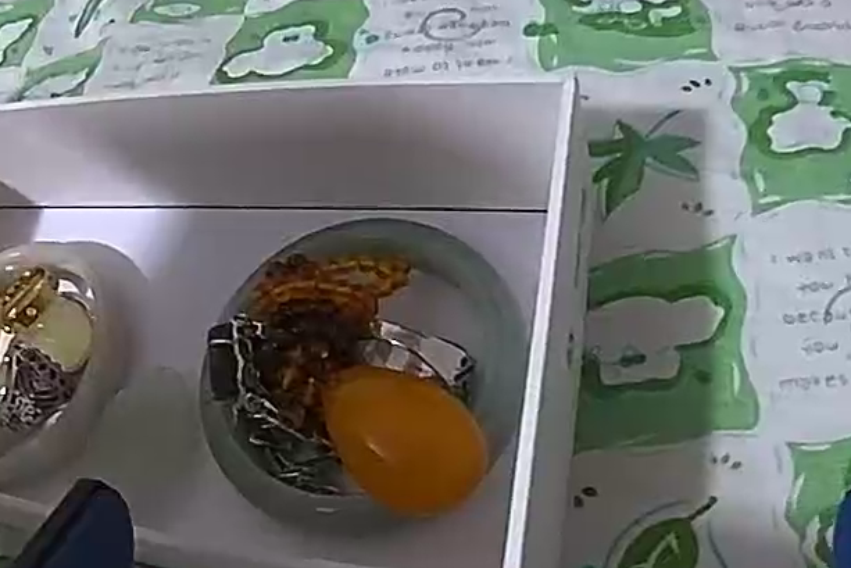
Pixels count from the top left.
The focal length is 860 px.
Length of the straight line joining the orange oval stone located at (415,449) and the white box located at (199,186)? A rough figure will do. roughly 4 inches
Is the orange oval stone small enough across to fit a 0.5 inches opening? no
